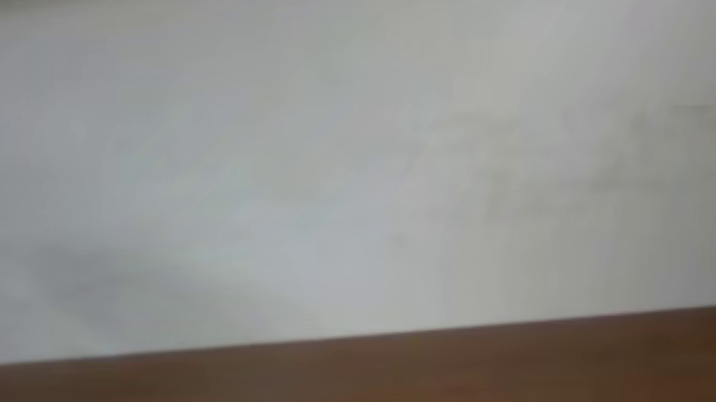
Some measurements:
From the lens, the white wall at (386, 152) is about 62.5 cm away.
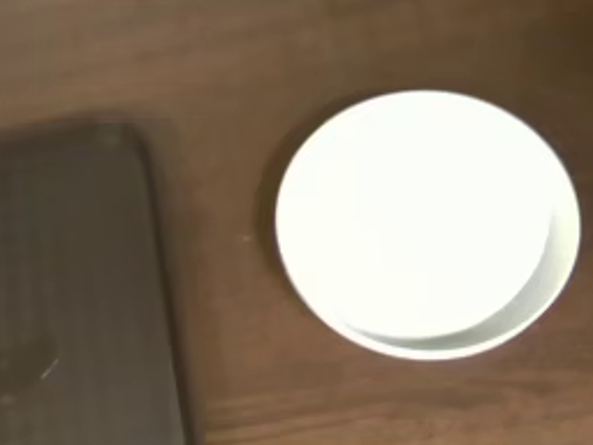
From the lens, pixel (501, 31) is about 59.4 cm away.
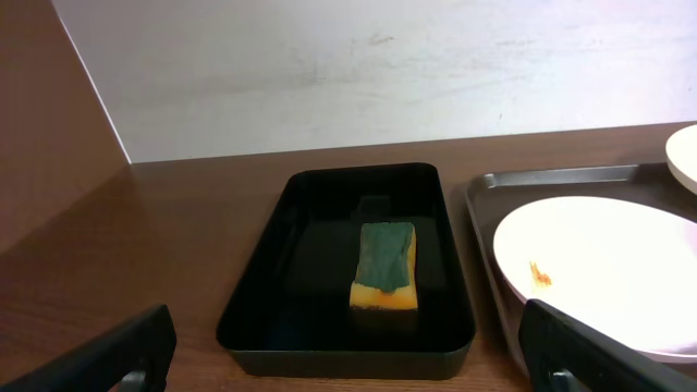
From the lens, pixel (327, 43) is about 54.4 cm away.
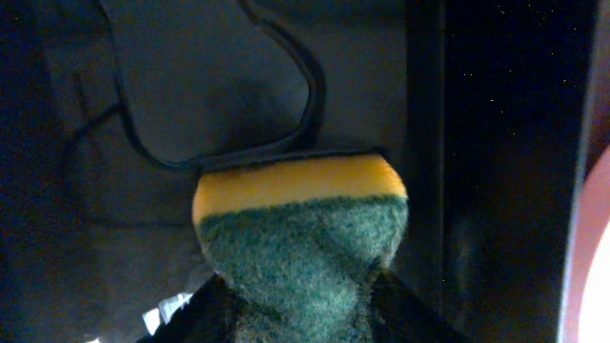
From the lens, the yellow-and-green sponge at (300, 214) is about 7.3 cm away.
